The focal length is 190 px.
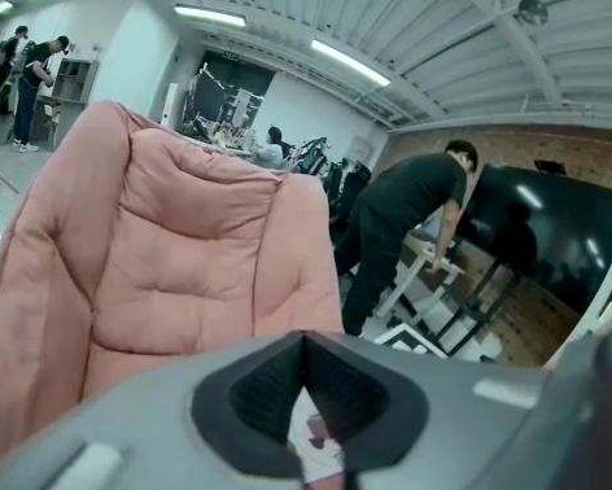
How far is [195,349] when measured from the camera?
0.368m

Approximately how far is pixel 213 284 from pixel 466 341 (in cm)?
178.1

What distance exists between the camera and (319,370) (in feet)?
0.319

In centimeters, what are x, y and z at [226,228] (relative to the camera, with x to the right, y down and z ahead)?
(-18.8, -3.8, 43.9)

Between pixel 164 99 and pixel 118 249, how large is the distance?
4476mm

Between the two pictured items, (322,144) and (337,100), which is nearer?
(322,144)

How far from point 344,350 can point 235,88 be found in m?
4.893

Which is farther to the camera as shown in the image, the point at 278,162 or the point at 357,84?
the point at 357,84

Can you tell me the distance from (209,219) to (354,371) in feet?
1.403

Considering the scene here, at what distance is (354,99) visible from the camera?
3438mm

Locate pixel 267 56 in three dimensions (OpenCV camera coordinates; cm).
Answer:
(-70.2, -369.8, 286.5)

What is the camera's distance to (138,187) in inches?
12.46

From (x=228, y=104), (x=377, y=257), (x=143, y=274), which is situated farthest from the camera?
(x=228, y=104)

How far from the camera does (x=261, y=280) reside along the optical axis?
45.7 cm

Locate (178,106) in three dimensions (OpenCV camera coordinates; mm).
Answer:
(-898, -981, 1048)

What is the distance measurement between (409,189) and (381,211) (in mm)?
186

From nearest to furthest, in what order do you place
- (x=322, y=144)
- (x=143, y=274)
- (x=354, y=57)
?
(x=143, y=274) → (x=322, y=144) → (x=354, y=57)

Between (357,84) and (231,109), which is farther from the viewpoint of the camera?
(231,109)

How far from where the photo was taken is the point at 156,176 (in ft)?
1.079

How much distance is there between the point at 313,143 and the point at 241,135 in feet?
3.154

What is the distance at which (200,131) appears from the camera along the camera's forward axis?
1.122m

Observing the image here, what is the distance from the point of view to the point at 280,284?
1.459ft

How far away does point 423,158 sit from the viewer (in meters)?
0.922
